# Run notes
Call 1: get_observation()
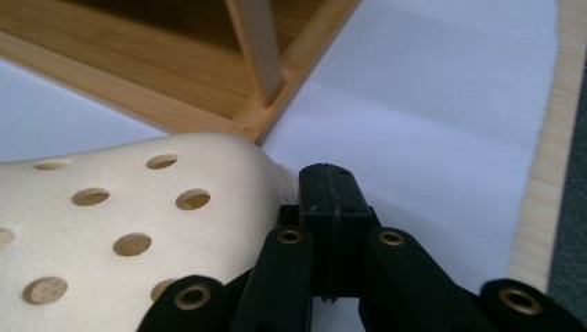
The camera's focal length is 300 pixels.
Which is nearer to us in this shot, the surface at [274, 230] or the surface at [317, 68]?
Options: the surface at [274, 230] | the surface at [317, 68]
the surface at [274, 230]
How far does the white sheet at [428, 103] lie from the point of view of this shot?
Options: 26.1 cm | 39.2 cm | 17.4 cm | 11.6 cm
17.4 cm
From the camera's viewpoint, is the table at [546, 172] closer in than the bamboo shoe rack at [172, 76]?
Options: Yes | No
Yes
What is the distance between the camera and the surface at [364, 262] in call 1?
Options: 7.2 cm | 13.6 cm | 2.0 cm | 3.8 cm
7.2 cm
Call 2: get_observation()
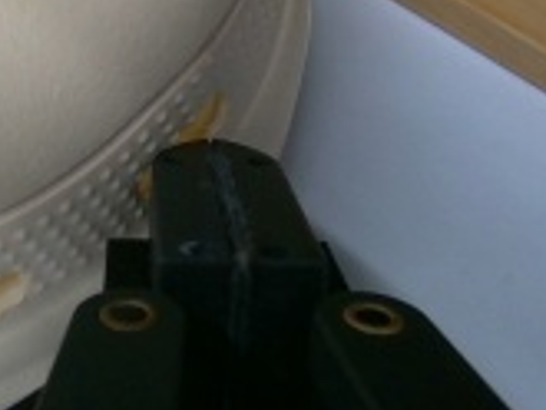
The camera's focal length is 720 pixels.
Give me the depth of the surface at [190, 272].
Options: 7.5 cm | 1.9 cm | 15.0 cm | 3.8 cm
7.5 cm
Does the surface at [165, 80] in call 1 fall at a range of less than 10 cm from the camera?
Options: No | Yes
No
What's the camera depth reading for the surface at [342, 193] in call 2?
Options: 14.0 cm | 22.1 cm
14.0 cm
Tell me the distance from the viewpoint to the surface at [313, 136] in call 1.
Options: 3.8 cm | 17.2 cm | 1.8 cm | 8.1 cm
17.2 cm
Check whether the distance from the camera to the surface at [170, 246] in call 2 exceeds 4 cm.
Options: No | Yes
Yes
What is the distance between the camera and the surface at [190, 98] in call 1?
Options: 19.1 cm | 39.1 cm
19.1 cm
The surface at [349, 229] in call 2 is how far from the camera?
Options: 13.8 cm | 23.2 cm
13.8 cm
